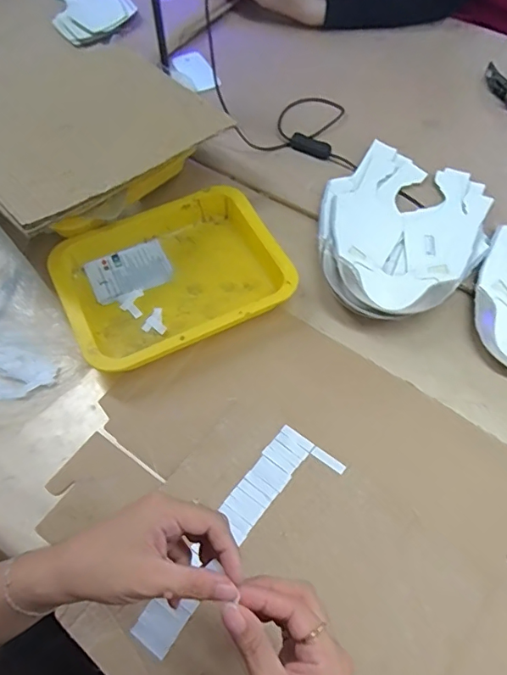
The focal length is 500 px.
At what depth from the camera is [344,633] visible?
0.422m

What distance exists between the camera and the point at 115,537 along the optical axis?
12.12 inches

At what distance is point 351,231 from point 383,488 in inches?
12.41

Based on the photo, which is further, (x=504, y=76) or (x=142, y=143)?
(x=504, y=76)

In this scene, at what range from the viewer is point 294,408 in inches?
21.09

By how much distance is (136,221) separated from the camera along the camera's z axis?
62.3cm

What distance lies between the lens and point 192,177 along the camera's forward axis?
699 millimetres

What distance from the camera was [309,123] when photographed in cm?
74.8

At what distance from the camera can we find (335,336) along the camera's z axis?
581 mm

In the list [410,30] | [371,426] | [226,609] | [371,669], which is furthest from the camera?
[410,30]

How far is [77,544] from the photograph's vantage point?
31.3cm

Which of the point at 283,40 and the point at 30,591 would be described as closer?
the point at 30,591

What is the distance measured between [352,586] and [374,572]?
0.080 ft

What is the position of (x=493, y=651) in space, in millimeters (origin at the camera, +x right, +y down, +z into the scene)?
(204, 267, 421)

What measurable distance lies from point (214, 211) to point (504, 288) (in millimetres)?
370

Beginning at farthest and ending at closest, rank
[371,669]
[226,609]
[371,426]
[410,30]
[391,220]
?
1. [410,30]
2. [391,220]
3. [371,426]
4. [371,669]
5. [226,609]

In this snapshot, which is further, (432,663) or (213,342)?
(213,342)

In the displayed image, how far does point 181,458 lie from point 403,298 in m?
0.309

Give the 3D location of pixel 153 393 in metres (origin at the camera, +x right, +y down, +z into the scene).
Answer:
(-0.110, 0.062, 0.543)

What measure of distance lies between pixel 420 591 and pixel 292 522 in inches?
4.96

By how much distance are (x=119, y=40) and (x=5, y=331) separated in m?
0.523

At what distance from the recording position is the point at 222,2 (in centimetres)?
86.7

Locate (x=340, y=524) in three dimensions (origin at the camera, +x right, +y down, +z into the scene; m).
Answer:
(0.082, 0.179, 0.471)
